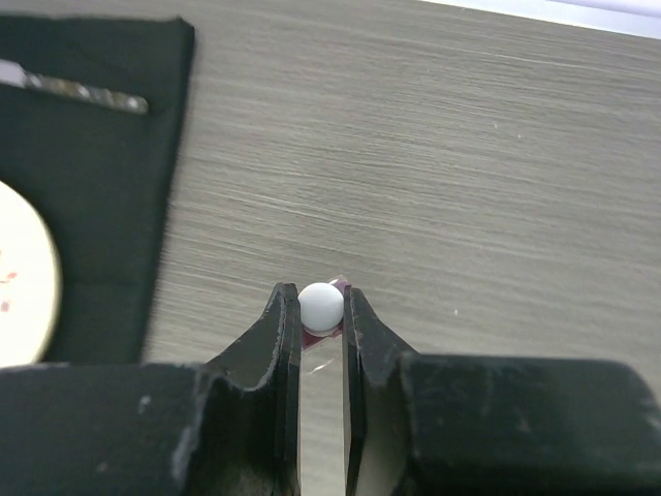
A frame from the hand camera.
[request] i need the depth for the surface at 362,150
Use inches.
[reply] 13.1
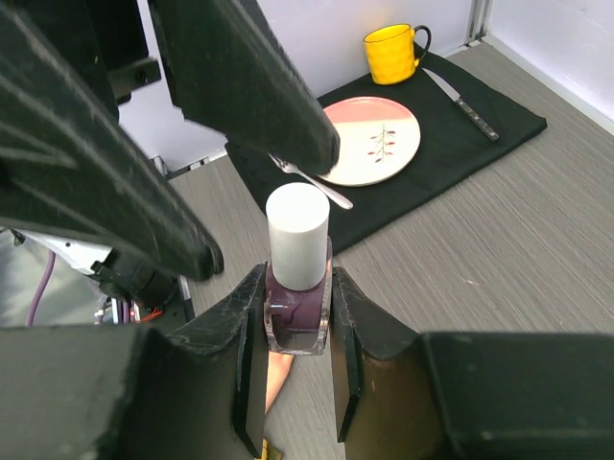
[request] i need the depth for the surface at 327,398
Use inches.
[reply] 18.2
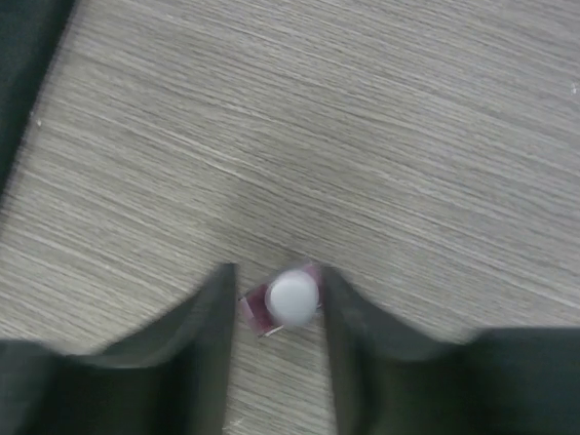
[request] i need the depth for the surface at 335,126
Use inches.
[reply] 7.9
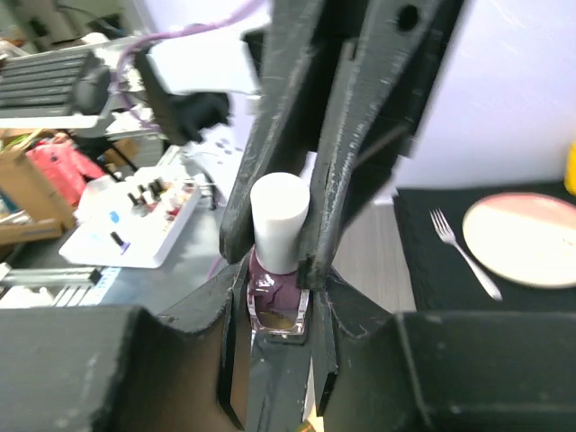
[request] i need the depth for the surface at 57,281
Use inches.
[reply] 31.0
